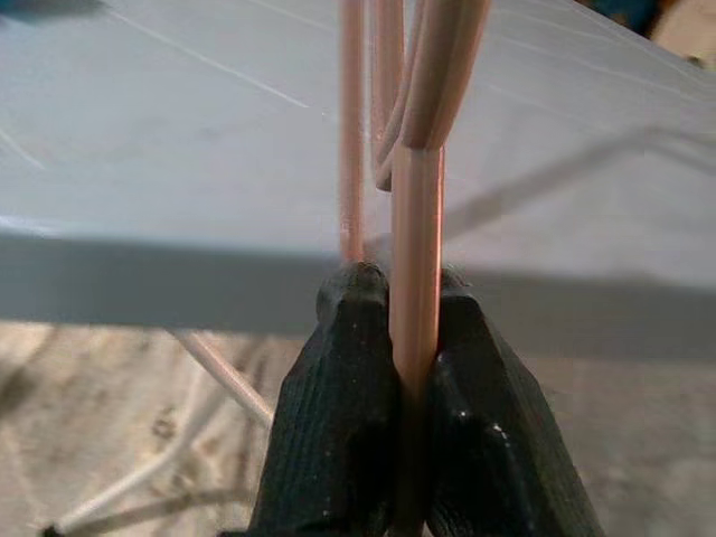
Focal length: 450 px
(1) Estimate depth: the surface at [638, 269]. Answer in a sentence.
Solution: The surface at [638, 269] appears at a camera distance of 14.5 cm.
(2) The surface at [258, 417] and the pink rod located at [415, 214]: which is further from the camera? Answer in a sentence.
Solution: Measured from the camera, the farther of the surface at [258, 417] and the pink rod located at [415, 214] is the surface at [258, 417].
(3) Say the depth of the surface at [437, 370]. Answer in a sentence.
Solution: From where the picture was taken, the surface at [437, 370] is about 6.2 cm away.
